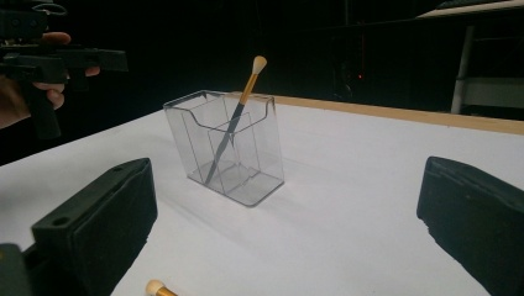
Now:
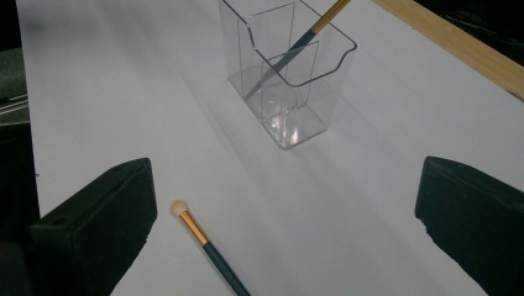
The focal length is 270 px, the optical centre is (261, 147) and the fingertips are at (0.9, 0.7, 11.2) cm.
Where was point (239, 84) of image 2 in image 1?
[198, 176]
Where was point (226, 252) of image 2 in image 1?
out of view
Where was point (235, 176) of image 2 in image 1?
[210, 243]
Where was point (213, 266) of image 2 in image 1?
out of view
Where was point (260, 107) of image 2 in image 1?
[220, 186]
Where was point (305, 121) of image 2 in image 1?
[264, 182]
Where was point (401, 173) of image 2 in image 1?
[366, 191]
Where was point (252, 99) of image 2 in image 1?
[212, 182]
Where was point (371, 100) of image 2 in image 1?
[313, 155]
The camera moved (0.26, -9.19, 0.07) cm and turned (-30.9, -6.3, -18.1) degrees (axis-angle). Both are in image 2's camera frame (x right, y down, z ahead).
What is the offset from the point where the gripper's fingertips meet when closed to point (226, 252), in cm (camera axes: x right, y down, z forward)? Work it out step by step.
Same point in image 1: out of view, so can't triangulate
Estimated depth ≈ 21.7 cm
Right of the camera = (x − centre x) × depth / focal length = (226 − 261) × 21.7 / 270 = -2.8 cm
Down from the camera = (y − centre y) × depth / focal length = (252 − 147) × 21.7 / 270 = 8.4 cm
Offset = (right, down, depth) − fingertips = (-2.8, 8.4, 21.7) − (0.9, 0.7, 11.2) = (-3.7, 7.7, 10.5) cm
Is that point where the fingertips would close? no
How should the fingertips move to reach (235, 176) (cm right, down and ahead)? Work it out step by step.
Same point in image 1: (210, 243)
Lens distortion: small
Without the rotation = (210, 243) rotated by (30.9, 6.3, 18.1) degrees = (238, 80)
Disparity in y = 80 − 176 = -96 px
Pixels from centre = 80 − 147 = -67 px
Depth = (focal length × move down − pixels from centre × move ahead) / disparity = (270 × (-9.19) − (-67) × 0.07) / (-96) = (-2481.3 − (-4.69)) / (-96) = -2476.61 / (-96) = 25.8 cm
Right of the camera = (x − centre x) × depth / focal length = (235 − 261) × 25.8 / 270 = -2.5 cm
Down from the camera = (y − centre y) × depth / focal length = (176 − 147) × 25.8 / 270 = 2.8 cm
Offset = (right, down, depth) − fingertips = (-2.5, 2.8, 25.8) − (0.9, 0.7, 11.2) = (-3.4, 2.1, 14.6) cm
Is that point where the fingertips would close? no
